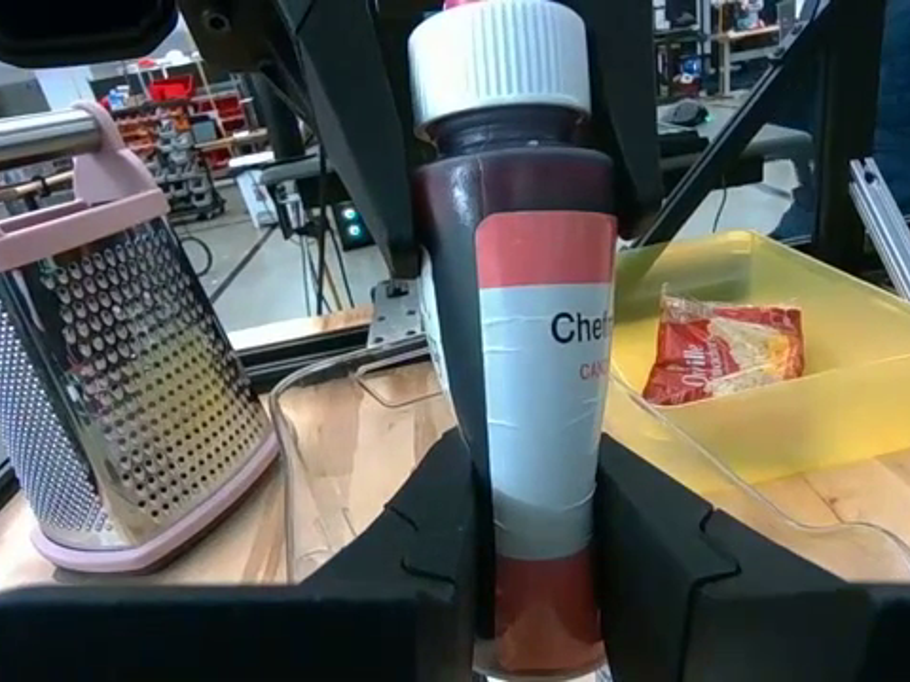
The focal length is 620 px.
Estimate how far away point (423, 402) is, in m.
0.487
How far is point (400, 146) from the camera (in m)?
0.082
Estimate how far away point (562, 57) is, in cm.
8.0
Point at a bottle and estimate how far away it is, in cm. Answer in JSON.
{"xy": [512, 192], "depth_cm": 7.6}
